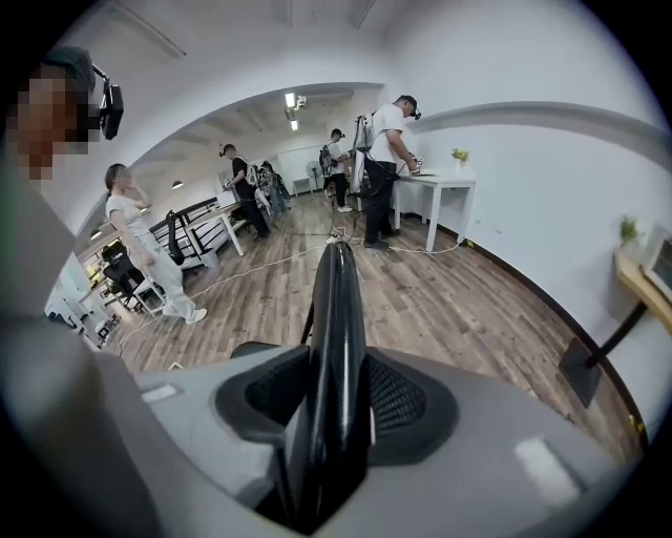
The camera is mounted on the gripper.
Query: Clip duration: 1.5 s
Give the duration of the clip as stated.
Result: 1.5 s
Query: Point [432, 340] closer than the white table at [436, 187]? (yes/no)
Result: yes
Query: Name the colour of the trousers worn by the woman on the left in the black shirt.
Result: The woman on the left is wearing a white shirt, not a black one, and her trousers are pale too.
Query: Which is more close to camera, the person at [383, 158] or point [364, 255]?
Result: the person at [383, 158]
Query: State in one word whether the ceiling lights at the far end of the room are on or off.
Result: On
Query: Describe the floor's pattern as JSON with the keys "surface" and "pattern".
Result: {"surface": "floor", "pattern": "wood-grain planks"}
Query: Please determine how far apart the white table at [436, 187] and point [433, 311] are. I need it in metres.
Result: ~1.11 metres
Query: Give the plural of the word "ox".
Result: Oxen
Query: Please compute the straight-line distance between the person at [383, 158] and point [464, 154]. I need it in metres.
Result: ~0.94 metres
